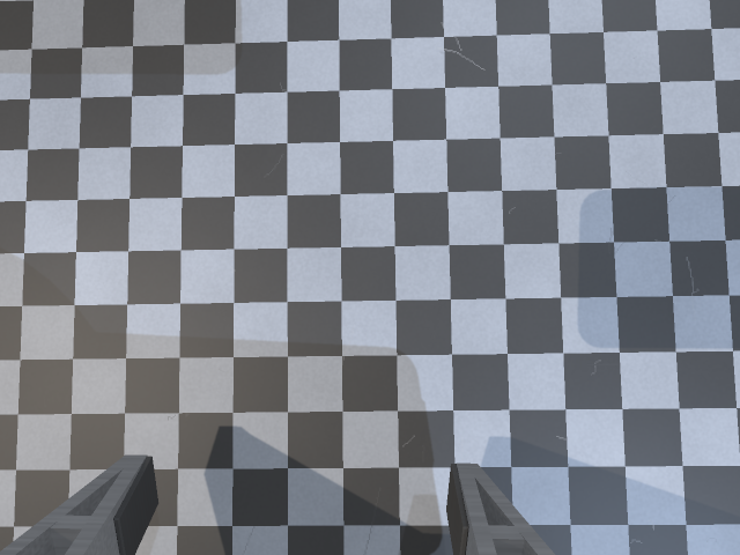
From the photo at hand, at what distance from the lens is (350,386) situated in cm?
12.3

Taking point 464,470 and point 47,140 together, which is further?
point 47,140

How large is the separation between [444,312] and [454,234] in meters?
0.017

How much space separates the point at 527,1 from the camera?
129 mm

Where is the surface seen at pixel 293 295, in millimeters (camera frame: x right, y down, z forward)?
(-17, 4, 125)

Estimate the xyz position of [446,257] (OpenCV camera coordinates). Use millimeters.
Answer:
(17, -4, 125)

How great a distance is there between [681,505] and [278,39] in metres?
0.131

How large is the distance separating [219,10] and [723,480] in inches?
5.82

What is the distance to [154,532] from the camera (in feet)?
0.401

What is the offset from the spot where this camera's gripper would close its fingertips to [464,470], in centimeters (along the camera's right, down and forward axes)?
(2.9, -0.4, -0.4)

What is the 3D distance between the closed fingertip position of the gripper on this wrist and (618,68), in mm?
109

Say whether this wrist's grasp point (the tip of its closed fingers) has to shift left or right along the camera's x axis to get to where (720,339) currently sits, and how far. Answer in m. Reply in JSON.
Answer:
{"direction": "right", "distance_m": 0.086}

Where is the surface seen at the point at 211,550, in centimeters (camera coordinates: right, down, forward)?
(-3.3, 5.7, 12.1)

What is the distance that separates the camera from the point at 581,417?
4.77 inches

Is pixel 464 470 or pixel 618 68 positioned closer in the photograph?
pixel 464 470

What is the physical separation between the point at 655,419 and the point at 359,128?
3.46 inches

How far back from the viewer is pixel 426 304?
0.124 metres

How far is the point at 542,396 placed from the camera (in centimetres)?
12.2

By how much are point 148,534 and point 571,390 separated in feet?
0.308

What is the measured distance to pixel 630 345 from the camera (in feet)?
0.400

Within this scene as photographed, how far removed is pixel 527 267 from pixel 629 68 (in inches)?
1.94

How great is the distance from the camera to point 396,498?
0.121 metres

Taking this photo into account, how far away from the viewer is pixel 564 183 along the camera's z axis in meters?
0.125

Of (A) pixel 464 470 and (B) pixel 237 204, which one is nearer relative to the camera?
(A) pixel 464 470
